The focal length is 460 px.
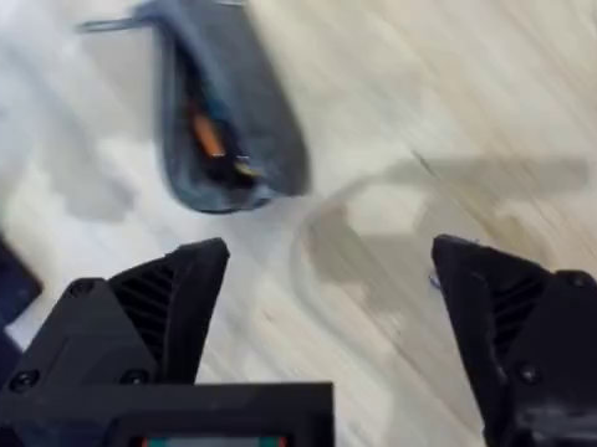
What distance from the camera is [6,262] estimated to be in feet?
1.635

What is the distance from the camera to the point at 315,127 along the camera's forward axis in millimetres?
424

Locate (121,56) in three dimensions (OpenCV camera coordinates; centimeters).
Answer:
(-17.4, -16.5, 45.6)

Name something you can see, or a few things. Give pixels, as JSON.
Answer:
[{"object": "open bag", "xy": [222, 112]}]

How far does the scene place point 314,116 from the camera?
42.3cm

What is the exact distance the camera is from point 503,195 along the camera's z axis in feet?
1.298

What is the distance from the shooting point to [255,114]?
375mm

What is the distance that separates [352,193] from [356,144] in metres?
0.045

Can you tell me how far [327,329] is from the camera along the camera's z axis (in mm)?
445

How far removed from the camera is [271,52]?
42.5cm

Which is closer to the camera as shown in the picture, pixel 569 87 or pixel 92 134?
pixel 569 87

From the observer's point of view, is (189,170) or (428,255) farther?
(428,255)

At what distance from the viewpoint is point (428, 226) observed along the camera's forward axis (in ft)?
1.353

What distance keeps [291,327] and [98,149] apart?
0.265m

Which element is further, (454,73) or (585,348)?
(454,73)

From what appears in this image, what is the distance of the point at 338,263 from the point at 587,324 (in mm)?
321

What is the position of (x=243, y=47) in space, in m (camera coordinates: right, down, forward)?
(-0.046, -0.149, 0.385)

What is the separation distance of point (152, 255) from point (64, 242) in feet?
0.326
